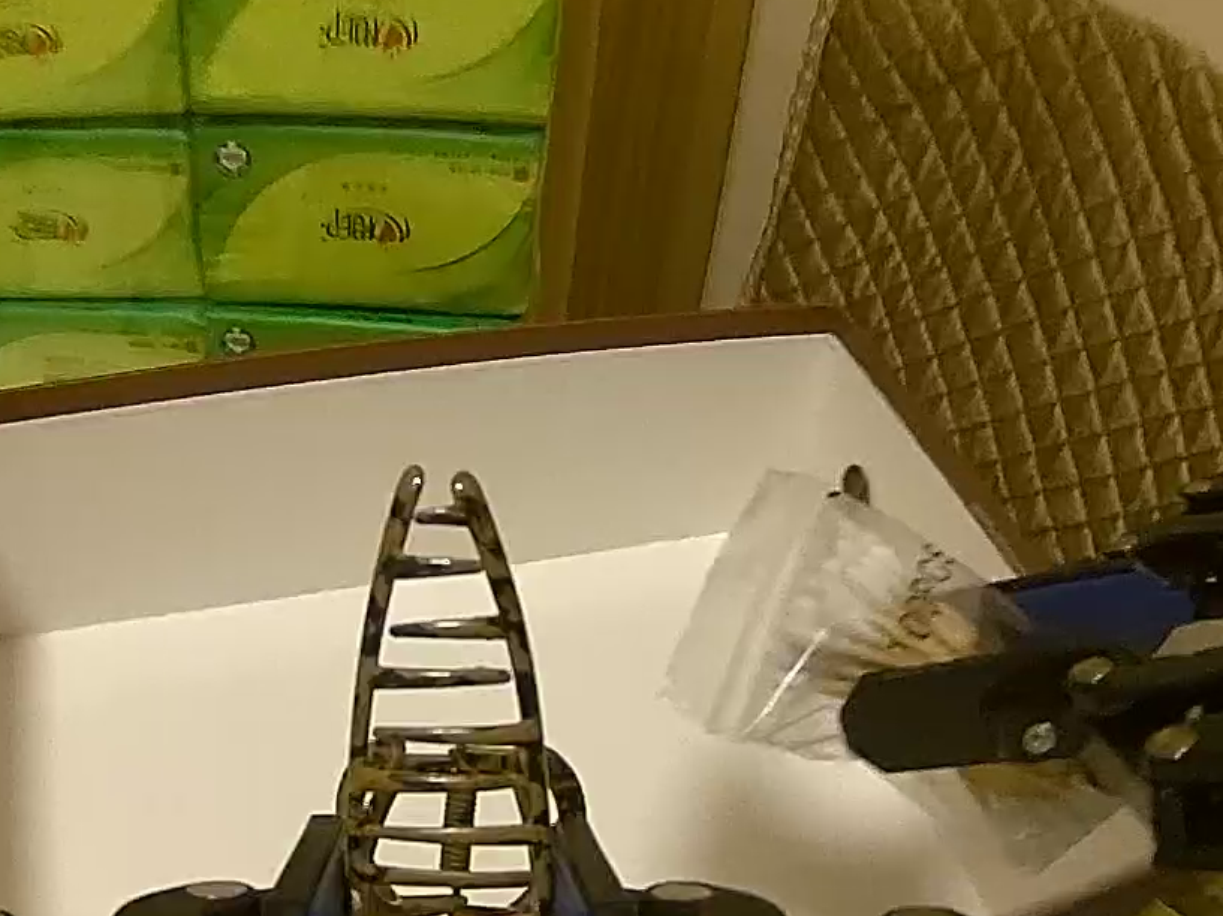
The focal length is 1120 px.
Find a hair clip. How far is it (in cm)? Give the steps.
Position in the image: (449, 801)
Edge pixels: (337, 808), (551, 800)
Apparent size = sqrt((551 - 337)**2 + (808 - 800)**2) = 214 px
Physical size ~ 2.7 cm
Depth = focal length * physical size / apparent size = 1120 * 2.7 / 214 = 14.1 cm
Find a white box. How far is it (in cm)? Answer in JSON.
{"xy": [207, 457], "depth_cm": 37.8}
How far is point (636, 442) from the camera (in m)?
0.42
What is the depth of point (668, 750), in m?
0.39
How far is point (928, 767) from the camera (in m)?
0.18
